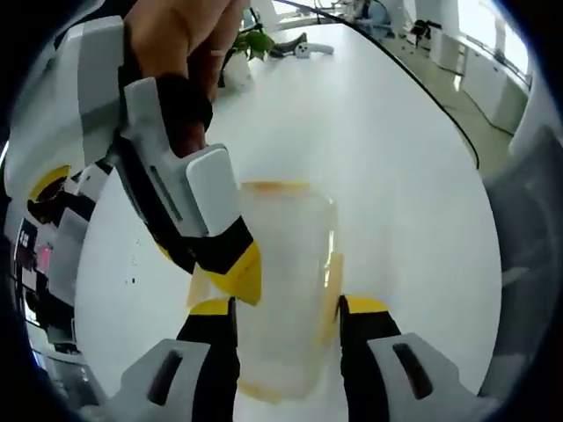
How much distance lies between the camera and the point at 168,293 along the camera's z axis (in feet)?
0.74

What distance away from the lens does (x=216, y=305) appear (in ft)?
0.30

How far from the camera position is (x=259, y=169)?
27.9 centimetres

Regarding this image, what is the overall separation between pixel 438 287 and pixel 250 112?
0.45 meters

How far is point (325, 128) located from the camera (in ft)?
0.93

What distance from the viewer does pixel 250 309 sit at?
0.19m

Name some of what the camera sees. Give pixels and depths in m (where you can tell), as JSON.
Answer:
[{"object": "yellow latch", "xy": [274, 185], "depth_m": 0.255}, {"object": "clear container", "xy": [286, 290]}, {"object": "green plant", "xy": [251, 42]}, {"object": "white table", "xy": [387, 158], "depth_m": 0.228}]

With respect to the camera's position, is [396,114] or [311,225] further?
[396,114]

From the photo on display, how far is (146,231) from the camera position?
29.9 cm

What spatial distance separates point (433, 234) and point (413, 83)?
39.2 centimetres

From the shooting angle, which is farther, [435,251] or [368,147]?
[368,147]

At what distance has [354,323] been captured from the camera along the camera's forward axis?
0.07m

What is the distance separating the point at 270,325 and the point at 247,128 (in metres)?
0.34

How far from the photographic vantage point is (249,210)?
0.820ft

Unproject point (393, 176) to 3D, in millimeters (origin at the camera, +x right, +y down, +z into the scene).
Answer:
(142, -48, 215)

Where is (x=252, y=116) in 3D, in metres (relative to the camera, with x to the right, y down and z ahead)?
(-0.072, -0.205, 0.358)

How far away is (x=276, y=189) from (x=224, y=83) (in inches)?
16.22

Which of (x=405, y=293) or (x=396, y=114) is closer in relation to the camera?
(x=405, y=293)
